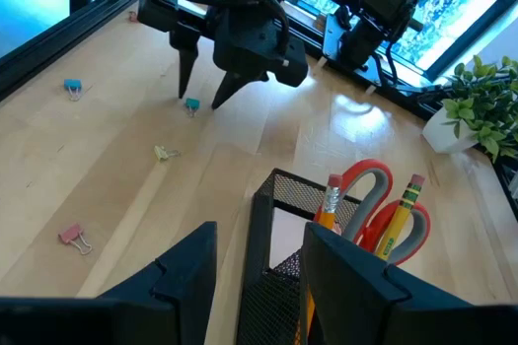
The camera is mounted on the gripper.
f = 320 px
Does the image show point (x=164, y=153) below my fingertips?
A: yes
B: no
B
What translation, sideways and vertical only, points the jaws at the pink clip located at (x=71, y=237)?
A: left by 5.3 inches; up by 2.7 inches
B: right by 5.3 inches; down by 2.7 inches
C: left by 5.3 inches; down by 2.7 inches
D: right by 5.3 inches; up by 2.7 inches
C
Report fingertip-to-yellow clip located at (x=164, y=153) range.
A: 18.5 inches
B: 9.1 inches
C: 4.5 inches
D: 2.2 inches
B
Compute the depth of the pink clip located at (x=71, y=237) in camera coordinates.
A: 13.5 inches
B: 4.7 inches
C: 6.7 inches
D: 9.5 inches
D
